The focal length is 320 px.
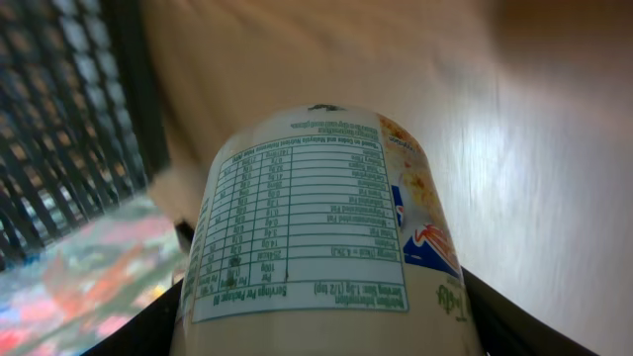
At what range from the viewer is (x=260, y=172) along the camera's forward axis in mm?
75

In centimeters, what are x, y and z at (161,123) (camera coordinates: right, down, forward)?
(-22.1, -7.8, 46.4)

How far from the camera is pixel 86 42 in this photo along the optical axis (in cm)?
34.6

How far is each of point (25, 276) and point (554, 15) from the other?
3.562ft

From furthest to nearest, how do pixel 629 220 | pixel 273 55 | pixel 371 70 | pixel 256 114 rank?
pixel 256 114 → pixel 273 55 → pixel 371 70 → pixel 629 220

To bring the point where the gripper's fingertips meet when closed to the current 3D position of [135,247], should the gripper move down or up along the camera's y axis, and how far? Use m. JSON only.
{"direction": "down", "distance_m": 0.185}

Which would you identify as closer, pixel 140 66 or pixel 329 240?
pixel 329 240

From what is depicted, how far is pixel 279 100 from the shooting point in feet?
0.85

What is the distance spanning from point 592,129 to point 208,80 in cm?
30.6

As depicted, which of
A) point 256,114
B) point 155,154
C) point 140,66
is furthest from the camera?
point 155,154

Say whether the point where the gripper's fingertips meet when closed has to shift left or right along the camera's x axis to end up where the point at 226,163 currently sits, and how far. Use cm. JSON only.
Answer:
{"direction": "left", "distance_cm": 2.3}

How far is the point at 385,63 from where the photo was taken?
181 mm

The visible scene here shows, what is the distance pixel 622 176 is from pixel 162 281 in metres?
1.25

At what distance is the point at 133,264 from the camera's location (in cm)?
100.6

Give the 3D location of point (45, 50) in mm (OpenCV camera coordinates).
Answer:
(-270, -127, 321)

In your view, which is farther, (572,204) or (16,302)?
(16,302)

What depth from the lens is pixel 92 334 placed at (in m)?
1.01

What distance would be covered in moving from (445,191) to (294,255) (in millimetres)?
151

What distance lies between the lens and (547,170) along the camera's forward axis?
0.481 ft

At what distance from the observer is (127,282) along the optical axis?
102.0 centimetres

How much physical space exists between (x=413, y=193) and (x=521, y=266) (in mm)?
142

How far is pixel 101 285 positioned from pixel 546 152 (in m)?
1.15

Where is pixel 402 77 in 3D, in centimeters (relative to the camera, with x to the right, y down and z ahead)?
(4.9, -5.5, 17.8)

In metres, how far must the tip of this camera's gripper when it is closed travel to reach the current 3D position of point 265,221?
0.04

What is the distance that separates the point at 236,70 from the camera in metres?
0.28

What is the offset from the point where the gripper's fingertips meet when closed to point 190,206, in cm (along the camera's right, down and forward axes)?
(-20.6, 1.4, 44.2)

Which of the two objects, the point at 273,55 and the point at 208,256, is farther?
the point at 273,55
